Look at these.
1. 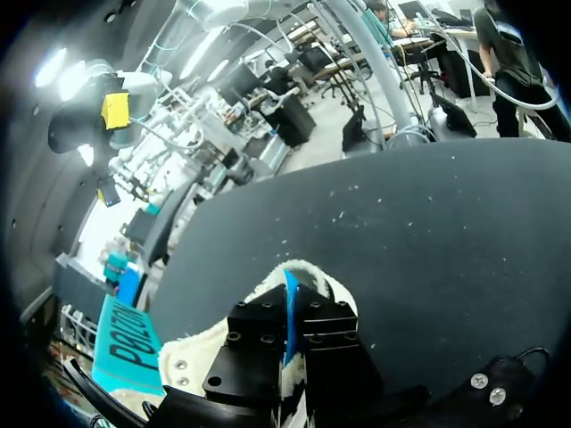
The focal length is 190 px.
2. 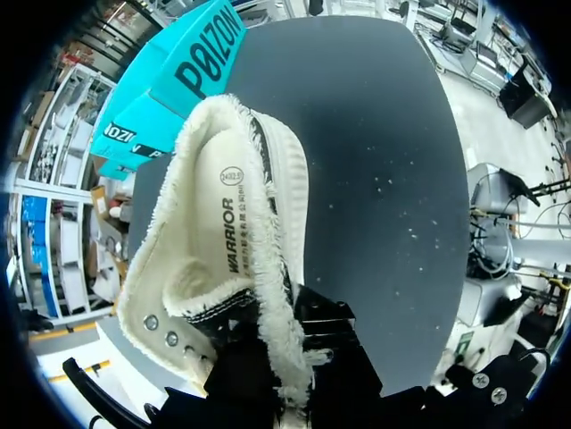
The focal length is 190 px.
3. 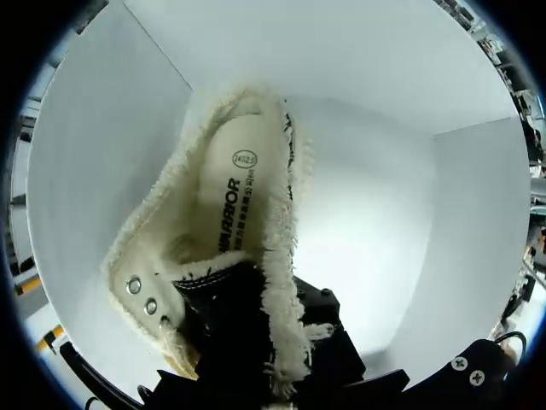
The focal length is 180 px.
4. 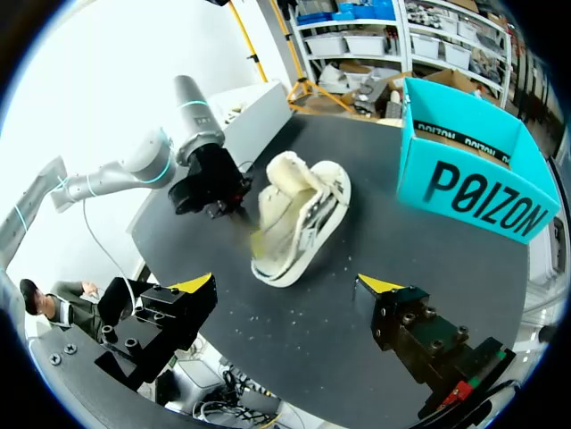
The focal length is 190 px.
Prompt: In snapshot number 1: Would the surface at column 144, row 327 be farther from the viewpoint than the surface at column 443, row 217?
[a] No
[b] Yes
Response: b

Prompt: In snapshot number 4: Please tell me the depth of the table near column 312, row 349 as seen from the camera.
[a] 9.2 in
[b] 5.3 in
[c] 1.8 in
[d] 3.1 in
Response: a

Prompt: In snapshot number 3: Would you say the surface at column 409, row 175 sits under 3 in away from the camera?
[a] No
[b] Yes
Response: a

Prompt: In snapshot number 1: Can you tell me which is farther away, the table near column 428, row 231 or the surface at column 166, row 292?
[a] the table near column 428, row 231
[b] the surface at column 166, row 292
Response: b

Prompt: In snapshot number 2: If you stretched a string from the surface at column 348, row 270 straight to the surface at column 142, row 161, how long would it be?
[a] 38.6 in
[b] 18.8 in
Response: b

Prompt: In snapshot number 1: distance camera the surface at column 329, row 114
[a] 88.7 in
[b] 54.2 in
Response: a

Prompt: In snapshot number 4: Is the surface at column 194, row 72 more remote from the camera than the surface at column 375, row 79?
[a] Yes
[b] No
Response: b

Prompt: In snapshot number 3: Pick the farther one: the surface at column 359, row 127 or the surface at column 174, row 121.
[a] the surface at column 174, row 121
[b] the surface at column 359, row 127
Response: b

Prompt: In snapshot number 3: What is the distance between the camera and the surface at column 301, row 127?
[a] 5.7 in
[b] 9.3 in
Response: a

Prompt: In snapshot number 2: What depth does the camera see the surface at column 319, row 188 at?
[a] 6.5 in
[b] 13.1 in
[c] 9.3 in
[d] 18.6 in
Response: c

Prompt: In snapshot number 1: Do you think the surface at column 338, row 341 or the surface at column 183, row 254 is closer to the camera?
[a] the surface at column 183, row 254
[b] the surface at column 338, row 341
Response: b

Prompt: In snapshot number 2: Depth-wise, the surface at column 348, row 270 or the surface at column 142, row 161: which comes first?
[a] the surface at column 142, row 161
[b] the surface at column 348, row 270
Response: b

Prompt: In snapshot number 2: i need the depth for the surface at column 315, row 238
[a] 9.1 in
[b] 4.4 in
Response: a

